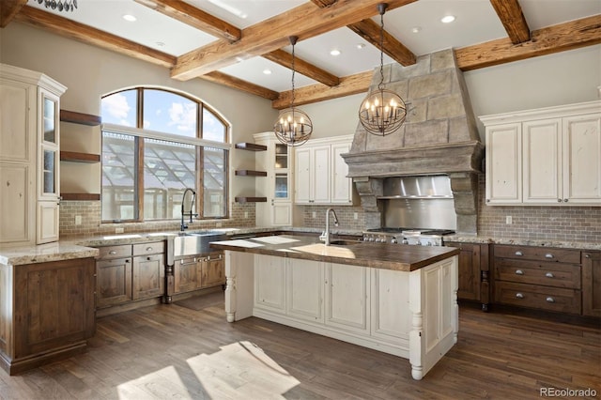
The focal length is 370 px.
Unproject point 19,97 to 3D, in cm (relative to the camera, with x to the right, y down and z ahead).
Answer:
(-269, -98, 359)

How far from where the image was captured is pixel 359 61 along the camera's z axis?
5.69m

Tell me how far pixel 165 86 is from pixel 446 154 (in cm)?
422

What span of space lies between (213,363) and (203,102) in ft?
14.7

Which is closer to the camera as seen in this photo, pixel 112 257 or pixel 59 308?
pixel 59 308

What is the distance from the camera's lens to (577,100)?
4719 millimetres

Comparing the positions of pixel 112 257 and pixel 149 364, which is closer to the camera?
pixel 149 364

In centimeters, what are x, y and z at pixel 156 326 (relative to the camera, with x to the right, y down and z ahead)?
(-162, 142, 421)

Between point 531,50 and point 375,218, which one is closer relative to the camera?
point 531,50

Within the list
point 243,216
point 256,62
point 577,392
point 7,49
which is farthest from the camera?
point 243,216

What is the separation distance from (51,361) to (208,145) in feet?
13.0

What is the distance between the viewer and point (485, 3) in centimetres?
400

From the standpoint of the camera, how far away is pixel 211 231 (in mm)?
5957

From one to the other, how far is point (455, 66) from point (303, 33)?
2.36 m

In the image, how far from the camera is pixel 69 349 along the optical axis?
11.0 ft

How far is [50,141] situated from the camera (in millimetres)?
3979

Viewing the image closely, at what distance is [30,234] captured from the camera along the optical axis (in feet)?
12.1

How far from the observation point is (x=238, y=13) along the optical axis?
4.22 m

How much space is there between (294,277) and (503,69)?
4.08 meters

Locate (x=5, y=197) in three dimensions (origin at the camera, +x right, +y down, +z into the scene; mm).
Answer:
(-2763, -22, 3508)

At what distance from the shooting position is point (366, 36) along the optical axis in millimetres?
4426

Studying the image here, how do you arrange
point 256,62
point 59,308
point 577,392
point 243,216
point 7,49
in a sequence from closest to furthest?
point 577,392, point 59,308, point 7,49, point 256,62, point 243,216

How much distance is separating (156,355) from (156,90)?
156 inches
